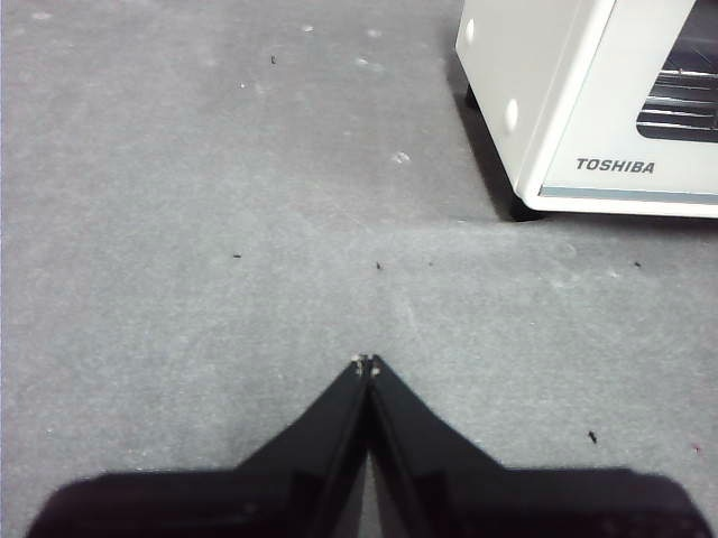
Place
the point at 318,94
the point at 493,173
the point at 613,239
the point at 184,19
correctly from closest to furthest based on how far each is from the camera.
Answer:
the point at 613,239 → the point at 493,173 → the point at 318,94 → the point at 184,19

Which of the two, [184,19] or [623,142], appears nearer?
[623,142]

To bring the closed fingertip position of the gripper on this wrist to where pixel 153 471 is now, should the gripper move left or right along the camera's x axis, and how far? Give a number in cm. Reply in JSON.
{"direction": "left", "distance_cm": 7.6}

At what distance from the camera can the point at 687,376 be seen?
233 millimetres

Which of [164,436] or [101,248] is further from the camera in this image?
[101,248]

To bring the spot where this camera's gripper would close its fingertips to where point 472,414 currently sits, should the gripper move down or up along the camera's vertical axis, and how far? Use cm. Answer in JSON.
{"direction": "down", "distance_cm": 2.9}

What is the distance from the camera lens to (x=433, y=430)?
0.294 feet

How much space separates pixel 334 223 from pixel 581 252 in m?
0.140

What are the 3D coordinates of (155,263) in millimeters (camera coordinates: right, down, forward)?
(-103, -3, 248)

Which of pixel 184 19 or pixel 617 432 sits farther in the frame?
pixel 184 19

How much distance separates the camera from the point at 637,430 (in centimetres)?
21.0

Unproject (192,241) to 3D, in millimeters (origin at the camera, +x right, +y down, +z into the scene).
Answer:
(-90, -15, 262)

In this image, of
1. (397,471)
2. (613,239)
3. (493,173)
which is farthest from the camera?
(493,173)

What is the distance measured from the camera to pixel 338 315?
0.237 m

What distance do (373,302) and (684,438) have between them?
14.3 centimetres

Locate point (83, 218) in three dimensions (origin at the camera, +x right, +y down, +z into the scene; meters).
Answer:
(-0.148, -0.027, 0.266)

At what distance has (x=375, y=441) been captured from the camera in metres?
0.109

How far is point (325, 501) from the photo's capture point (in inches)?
2.93

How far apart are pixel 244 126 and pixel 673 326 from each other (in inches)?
11.28

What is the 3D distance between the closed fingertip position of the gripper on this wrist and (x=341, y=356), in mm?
99

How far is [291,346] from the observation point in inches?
8.74

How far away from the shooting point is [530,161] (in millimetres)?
257

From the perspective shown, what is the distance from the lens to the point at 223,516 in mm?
52

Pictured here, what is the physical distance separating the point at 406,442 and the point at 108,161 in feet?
0.940

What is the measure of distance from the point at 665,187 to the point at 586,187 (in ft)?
0.137

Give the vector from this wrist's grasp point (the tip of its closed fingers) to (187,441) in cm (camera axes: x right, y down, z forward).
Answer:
(-6.7, 3.3, 6.5)

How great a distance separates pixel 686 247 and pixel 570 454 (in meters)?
0.172
